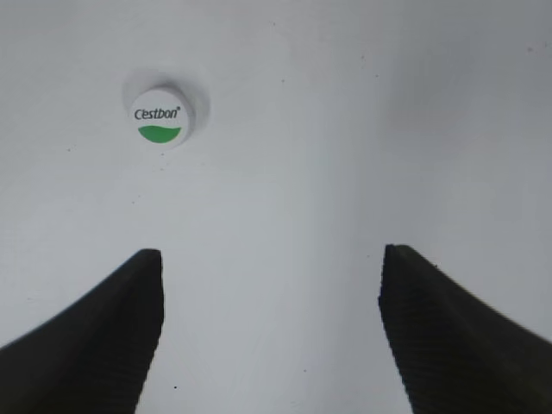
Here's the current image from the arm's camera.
(1) depth from camera for the point at (350,279)
Solution: 246 millimeters
(2) how far is the point at (214,54) from the point at (350,279) in real life
Solution: 144 millimeters
(3) I want to know how far the point at (19,99) is from the camera.
Solution: 220 millimeters
(4) Give the depth of the point at (214,54) relative to the camera.
Solution: 212 millimeters
(5) the camera and the point at (48,317) less than 100 millimeters apart?
Solution: No
